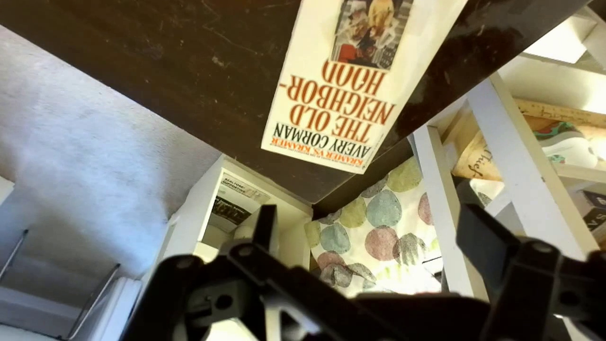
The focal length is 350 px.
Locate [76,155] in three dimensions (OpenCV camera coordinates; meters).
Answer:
(-1.002, -0.078, 1.520)

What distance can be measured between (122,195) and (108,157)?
25.5 centimetres

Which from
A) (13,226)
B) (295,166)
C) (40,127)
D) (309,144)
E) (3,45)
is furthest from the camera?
(13,226)

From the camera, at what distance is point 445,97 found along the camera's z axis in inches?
11.99

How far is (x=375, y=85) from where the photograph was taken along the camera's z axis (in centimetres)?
28.3

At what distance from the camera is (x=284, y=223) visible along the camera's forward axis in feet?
5.043

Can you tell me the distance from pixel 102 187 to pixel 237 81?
1.636m

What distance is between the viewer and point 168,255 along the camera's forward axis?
4.920 feet

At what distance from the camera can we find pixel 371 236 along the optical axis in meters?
1.009

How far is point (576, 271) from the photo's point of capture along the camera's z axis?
0.367ft

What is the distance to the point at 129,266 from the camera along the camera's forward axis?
219.9 cm

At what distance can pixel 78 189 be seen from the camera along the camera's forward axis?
1687 mm

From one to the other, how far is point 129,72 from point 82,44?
0.040 metres

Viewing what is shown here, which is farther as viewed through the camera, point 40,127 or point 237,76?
point 40,127

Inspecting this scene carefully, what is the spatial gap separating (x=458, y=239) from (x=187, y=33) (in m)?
0.246

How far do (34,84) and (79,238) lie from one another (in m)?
1.048

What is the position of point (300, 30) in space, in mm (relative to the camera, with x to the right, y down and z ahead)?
(-3, -106, 256)

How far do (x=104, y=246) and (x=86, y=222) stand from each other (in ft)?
0.765

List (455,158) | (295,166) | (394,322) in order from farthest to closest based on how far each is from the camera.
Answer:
1. (455,158)
2. (295,166)
3. (394,322)

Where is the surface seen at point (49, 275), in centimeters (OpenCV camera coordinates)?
(-172.7, 69.2, 234.4)

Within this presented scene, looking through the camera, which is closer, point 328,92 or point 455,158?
point 328,92

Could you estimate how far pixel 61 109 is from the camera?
135.1 cm

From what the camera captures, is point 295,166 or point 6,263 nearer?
point 295,166
